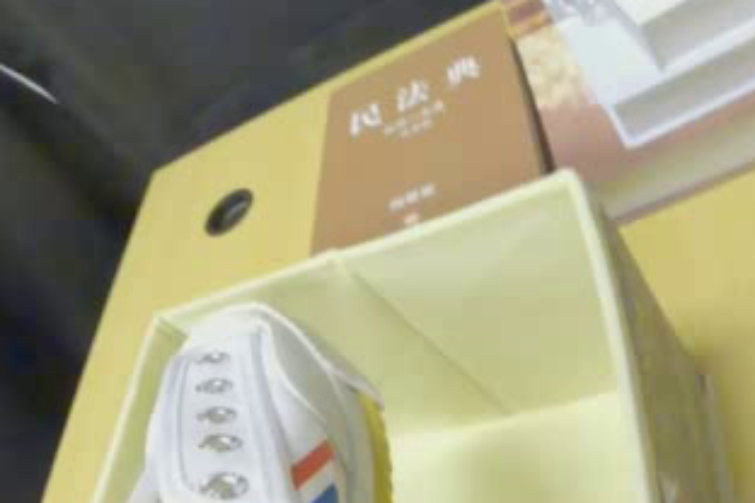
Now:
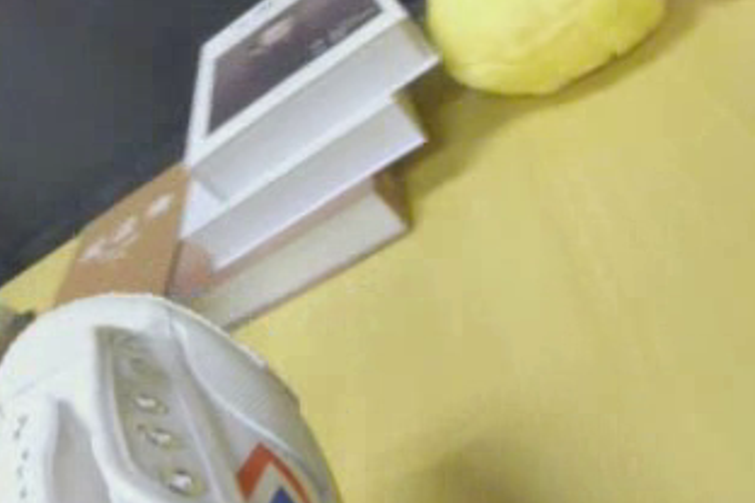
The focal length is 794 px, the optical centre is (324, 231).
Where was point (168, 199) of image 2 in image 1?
[474, 62]
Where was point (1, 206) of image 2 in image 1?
[173, 65]
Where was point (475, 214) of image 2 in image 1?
out of view
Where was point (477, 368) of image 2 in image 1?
out of view
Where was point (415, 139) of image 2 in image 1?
out of view
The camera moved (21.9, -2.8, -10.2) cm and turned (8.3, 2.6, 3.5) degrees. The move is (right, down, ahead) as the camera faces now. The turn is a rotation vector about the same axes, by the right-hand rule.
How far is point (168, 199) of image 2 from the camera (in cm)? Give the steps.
Same point in image 1: (474, 62)
Lens distortion: too large to triangulate
Estimated depth ≈ 67.0 cm
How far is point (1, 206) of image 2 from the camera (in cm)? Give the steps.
Same point in image 1: (173, 65)
Lens distortion: too large to triangulate
Estimated depth ≈ 107.8 cm
